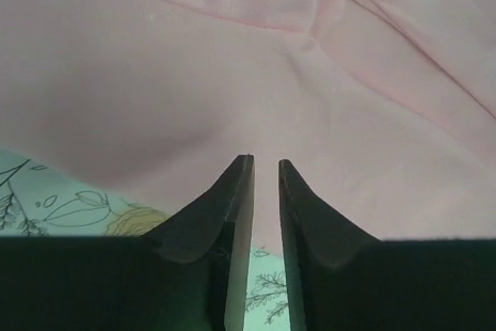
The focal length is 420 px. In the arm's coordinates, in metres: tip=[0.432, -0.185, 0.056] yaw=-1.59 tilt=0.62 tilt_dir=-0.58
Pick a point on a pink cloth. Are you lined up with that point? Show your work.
Pink cloth: at (389, 24)
Spot straight below the gripper: (231, 125)
Error right in the image ~ 0.076 m
Error up in the image ~ 0.040 m
Image right, in the arm's axes = (cos(yaw), sin(yaw)) = (cos(-1.59), sin(-1.59)) = (-0.019, -1.000)
Image up, in the arm's axes = (-sin(yaw), cos(yaw)) = (1.000, -0.019)
Move = error right * image right + error up * image up = 0.076 * (-0.019, -1.000) + 0.040 * (1.000, -0.019) = (0.039, -0.077) m
Goal = tip + move = (0.432, -0.185) + (0.039, -0.077) = (0.471, -0.262) m
Length of the move = sqrt(0.039**2 + (-0.077)**2) = 0.086 m
Lined up (within 0.02 m)? 0.086 >= 0.02, so no
